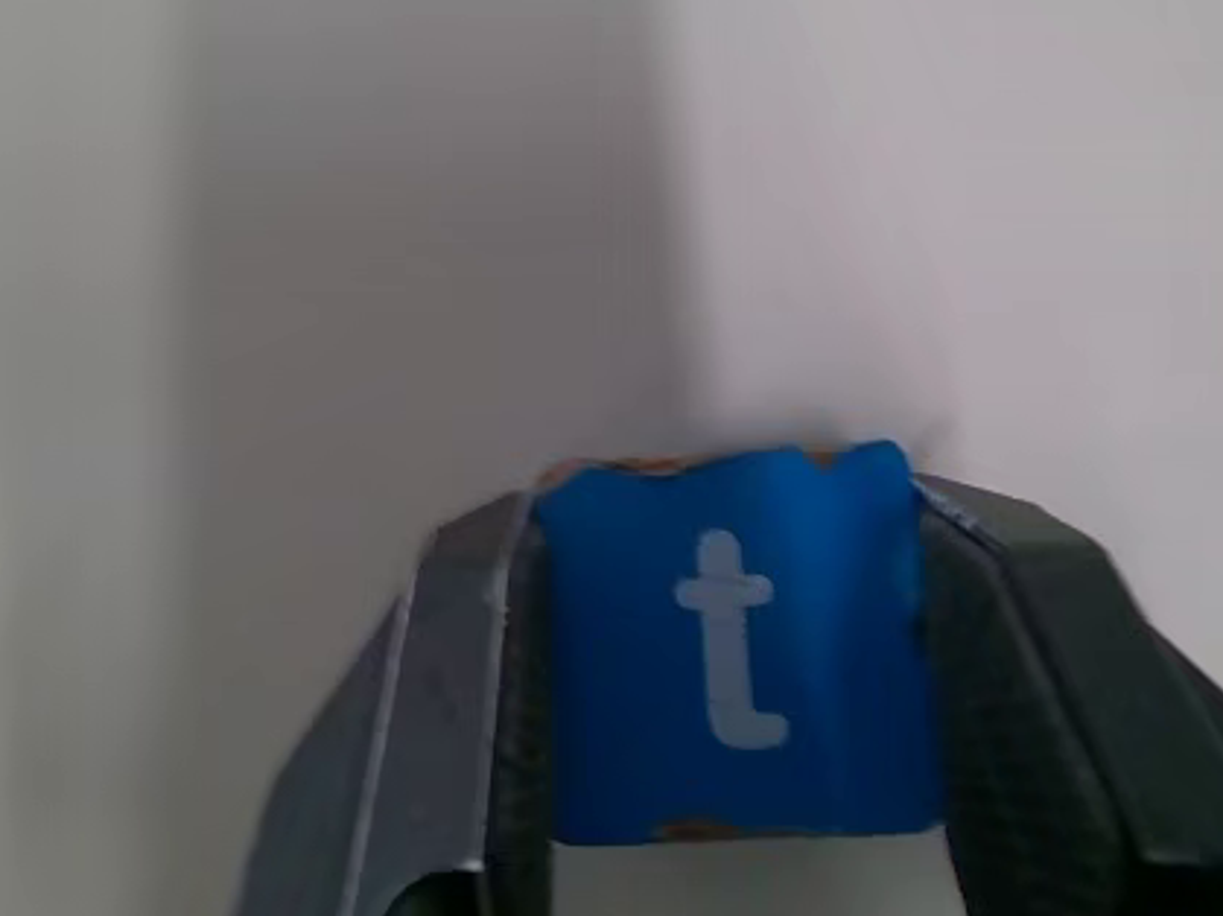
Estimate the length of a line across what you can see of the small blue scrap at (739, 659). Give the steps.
Real size ≈ 2.9 cm
Edge pixels: (729, 459), (749, 832)
Size in the image = sqrt((749 - 729)^2 + (832 - 459)^2) = 374 px
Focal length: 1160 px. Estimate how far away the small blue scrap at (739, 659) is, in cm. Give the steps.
Distance = focal length * real size / size in the image = 1160 * 2.9 / 374 = 9.0 cm
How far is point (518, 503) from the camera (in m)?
0.09
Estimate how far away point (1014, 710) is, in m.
0.07
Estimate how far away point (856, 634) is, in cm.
9.0
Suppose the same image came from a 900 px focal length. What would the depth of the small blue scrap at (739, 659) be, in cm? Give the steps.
Distance = focal length * real size / size in the image = 900 * 2.9 / 374 = 7.0 cm
